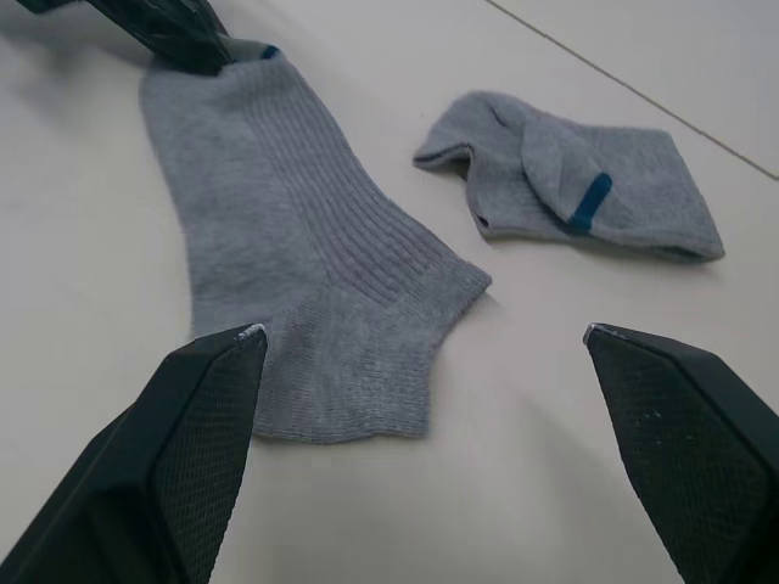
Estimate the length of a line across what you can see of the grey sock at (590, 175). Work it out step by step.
Physical size ≈ 12.5 cm
Edge pixels: (415, 156), (696, 188)
Apparent size = √((696 − 415)² + (188 − 156)²) = 283 px
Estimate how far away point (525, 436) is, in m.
0.14
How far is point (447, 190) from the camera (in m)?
0.20
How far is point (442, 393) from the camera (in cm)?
14.4
